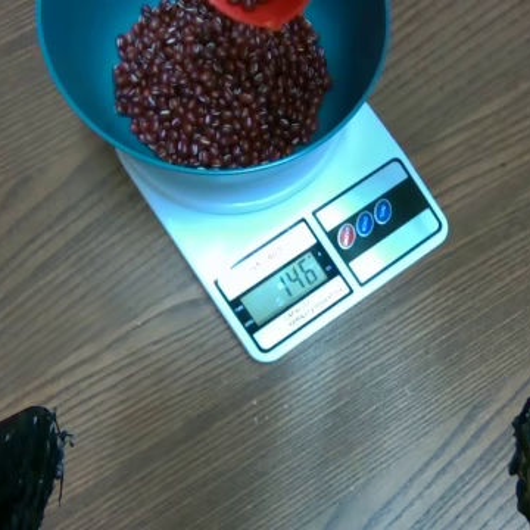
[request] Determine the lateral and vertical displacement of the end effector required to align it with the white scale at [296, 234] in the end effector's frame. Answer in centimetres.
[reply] 0.2 centimetres right; 3.9 centimetres down
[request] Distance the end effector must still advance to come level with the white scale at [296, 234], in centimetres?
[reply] About 20.1 centimetres
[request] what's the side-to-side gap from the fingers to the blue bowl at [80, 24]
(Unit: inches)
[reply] 4.3 inches left
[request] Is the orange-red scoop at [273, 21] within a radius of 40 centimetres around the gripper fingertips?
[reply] Yes
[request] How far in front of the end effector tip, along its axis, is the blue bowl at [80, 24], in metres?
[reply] About 0.203 metres
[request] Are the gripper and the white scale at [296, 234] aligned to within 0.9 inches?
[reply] No
